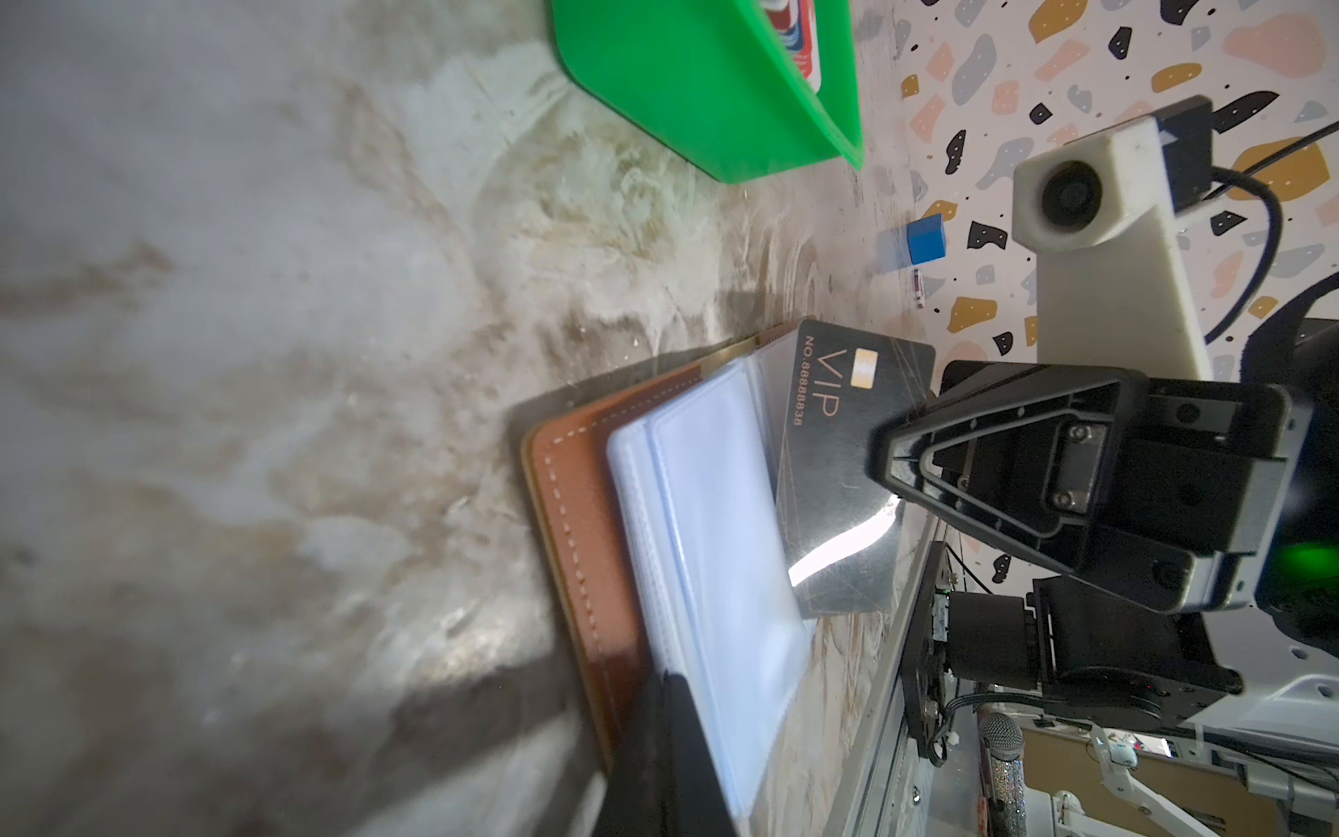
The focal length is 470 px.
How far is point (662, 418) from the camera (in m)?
0.09
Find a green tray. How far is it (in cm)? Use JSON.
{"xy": [690, 65], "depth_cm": 9.4}
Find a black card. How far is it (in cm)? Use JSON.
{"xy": [862, 376], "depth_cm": 14.7}
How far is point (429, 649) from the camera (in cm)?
6.8
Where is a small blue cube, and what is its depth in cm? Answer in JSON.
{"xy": [927, 245], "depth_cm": 46.6}
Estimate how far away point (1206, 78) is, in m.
0.46
